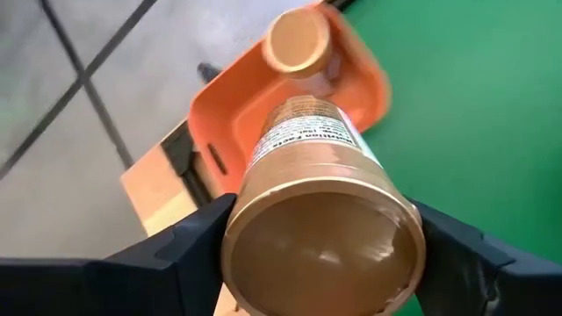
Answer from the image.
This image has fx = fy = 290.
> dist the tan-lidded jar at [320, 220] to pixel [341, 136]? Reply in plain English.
Somewhere around 1.5 inches.
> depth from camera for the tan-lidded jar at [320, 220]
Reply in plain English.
The depth is 3.0 inches.
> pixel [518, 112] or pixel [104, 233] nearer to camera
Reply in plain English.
Pixel [518, 112], I think.
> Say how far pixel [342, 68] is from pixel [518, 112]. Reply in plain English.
approx 7.5 inches
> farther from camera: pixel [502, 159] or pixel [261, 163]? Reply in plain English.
It's pixel [502, 159].
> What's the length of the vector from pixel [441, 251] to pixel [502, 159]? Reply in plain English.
~11.7 inches
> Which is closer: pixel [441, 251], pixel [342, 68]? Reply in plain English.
Pixel [441, 251] sits closer.
